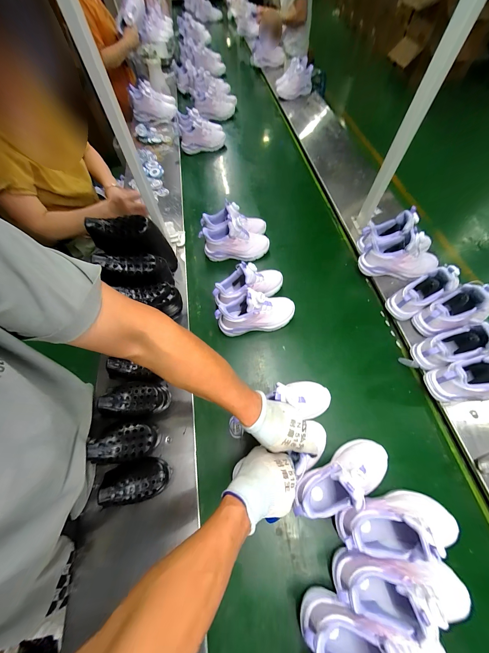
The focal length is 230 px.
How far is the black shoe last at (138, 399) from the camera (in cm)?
49.5
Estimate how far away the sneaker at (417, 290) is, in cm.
57.8
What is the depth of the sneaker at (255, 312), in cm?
61.3
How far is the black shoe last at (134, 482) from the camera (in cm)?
44.3
